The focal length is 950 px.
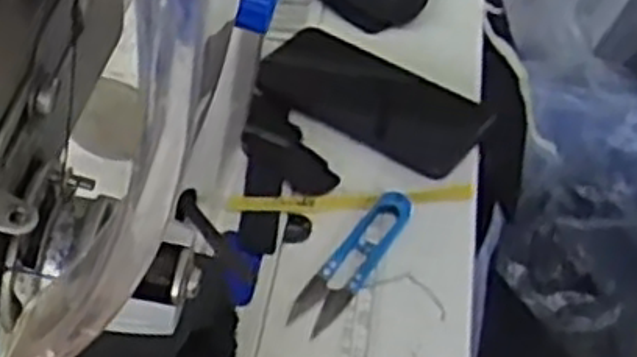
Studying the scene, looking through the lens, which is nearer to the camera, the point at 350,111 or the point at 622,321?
the point at 350,111

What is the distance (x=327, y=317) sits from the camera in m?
0.529

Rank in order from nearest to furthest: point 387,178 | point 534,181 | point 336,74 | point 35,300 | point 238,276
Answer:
point 35,300, point 238,276, point 387,178, point 336,74, point 534,181

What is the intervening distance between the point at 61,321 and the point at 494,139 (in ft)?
1.714

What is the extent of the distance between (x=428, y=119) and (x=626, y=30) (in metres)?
0.467

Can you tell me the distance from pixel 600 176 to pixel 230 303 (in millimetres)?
451

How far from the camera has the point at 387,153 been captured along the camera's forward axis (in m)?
0.627

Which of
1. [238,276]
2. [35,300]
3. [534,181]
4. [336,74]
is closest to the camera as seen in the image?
[35,300]

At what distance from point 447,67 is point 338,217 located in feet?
0.524

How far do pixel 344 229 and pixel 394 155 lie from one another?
74 mm

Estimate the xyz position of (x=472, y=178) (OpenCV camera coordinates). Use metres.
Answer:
(0.097, 0.000, 0.607)

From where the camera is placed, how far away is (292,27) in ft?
2.386

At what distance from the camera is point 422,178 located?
0.606m

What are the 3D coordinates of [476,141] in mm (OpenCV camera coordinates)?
(104, -25, 629)

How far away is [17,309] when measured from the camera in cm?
13.8

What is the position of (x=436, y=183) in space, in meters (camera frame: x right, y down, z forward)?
(0.074, 0.003, 0.604)

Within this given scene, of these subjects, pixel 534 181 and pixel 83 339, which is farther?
pixel 534 181

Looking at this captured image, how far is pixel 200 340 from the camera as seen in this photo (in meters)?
0.495

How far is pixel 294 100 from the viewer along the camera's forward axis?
2.161ft

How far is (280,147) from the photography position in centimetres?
61.8

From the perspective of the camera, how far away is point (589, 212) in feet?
2.853

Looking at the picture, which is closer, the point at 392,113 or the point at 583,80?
the point at 392,113

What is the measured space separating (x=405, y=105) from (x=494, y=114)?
0.202 ft
